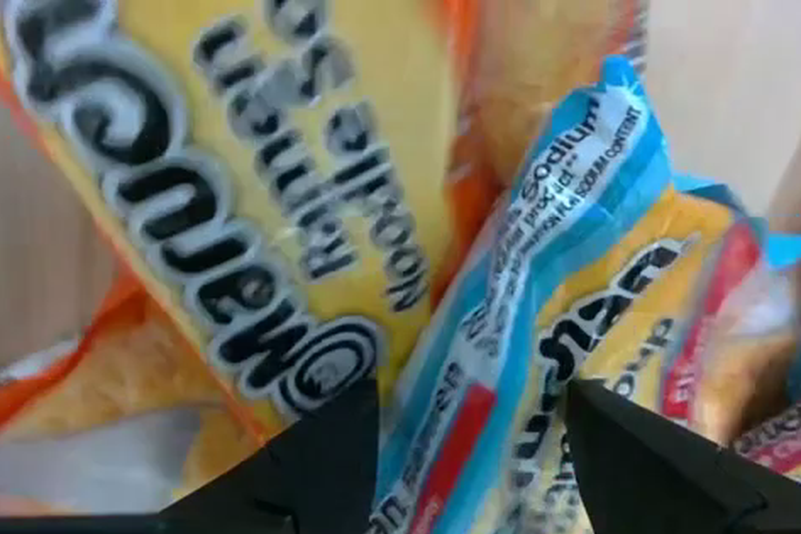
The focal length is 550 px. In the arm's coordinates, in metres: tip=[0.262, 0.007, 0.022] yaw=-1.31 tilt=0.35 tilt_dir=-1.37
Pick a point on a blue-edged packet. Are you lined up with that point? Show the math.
Blue-edged packet: at (535, 341)
Going straight down, the gripper lands at: (472, 406)
Gap right in the image ≈ 0.008 m
Gap up in the image ≈ 0.017 m
Image right, in the arm's axes = (cos(yaw), sin(yaw)) = (cos(-1.31), sin(-1.31)) = (0.258, -0.966)
Image up, in the arm's axes = (-sin(yaw), cos(yaw)) = (0.966, 0.258)
Move = gap right × image right + gap up × image up = 0.008 × (0.258, -0.966) + 0.017 × (0.966, 0.258) = (0.018, -0.003) m
New position = tip + move = (0.262, 0.007) + (0.018, -0.003) = (0.280, 0.004) m
Length of the move = √(0.018² + (-0.003)²) = 0.018 m
Lined up (within 0.02 m)? 0.018 < 0.02, so yes
